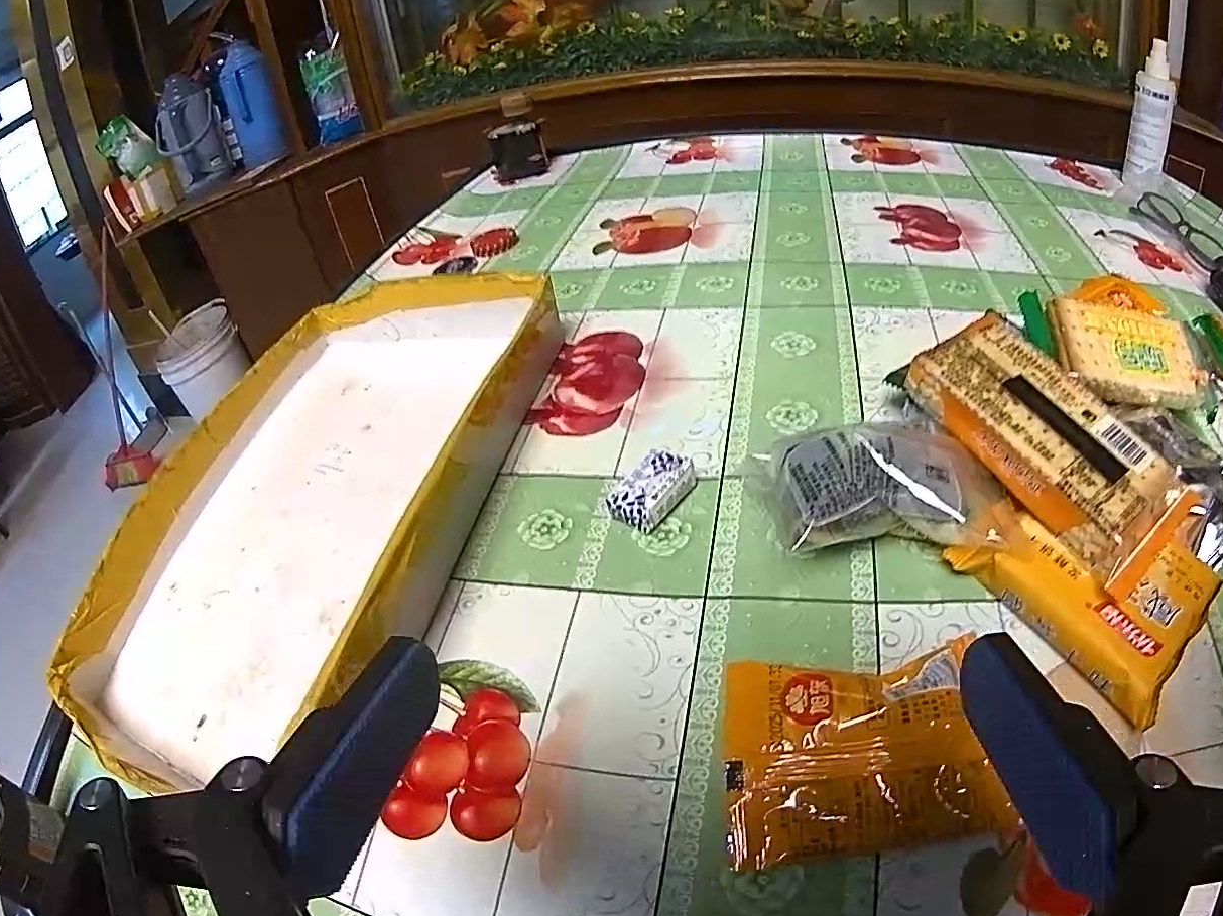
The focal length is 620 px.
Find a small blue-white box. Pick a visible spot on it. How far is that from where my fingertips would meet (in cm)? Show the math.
Where the fingertips would meet: pixel (696, 621), depth ≈ 13.1 cm
Small blue-white box: pixel (650, 489), depth ≈ 23.9 cm
Ahead = object depth − fingertip depth = 23.9 − 13.1 = 10.8 cm
Right of the fingertips ≈ -1.8 cm
Down from the fingertips ≈ -2.3 cm
Distance = √(ahead² + right² + down²) = √(10.8² + (-1.8)² + (-2.3)²) = 11.2 cm
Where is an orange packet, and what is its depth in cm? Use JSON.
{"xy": [850, 766], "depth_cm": 15.6}
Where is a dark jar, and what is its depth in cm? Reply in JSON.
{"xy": [519, 146], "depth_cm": 56.8}
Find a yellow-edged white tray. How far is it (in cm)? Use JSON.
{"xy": [295, 494], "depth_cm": 27.3}
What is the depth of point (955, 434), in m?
0.221
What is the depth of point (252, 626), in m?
0.215
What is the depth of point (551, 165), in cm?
61.1
